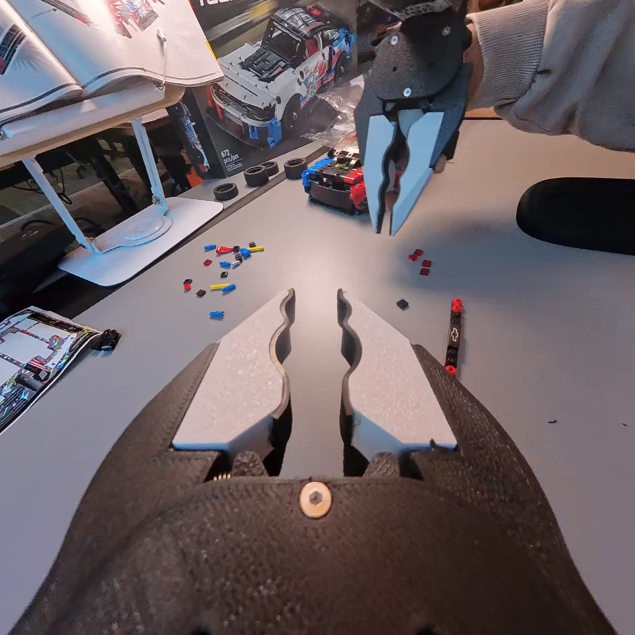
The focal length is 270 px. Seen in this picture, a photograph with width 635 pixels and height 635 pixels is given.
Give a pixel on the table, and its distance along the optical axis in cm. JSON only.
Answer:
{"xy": [515, 343], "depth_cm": 20.9}

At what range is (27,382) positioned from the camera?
0.249m

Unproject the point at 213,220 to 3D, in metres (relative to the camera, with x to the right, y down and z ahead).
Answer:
(-0.168, -0.156, 0.430)

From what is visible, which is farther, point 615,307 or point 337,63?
point 337,63

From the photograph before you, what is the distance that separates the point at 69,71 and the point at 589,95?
0.492 meters

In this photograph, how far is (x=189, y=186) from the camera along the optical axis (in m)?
2.094

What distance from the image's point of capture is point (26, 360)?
26.6 cm

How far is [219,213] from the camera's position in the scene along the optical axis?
440mm

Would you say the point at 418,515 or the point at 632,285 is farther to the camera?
the point at 632,285

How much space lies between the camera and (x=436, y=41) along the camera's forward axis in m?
0.207

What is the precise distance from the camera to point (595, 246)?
0.853ft

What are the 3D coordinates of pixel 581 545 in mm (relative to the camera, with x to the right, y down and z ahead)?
(130, 112, 131)

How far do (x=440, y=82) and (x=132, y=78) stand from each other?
1.147ft

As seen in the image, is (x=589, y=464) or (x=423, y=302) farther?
(x=423, y=302)

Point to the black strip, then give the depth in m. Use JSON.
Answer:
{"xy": [454, 335], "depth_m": 0.213}

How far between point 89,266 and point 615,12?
1.950 ft

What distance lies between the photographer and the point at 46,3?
0.258m

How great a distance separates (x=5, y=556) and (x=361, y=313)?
0.261m

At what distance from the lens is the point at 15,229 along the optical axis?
2.500 metres
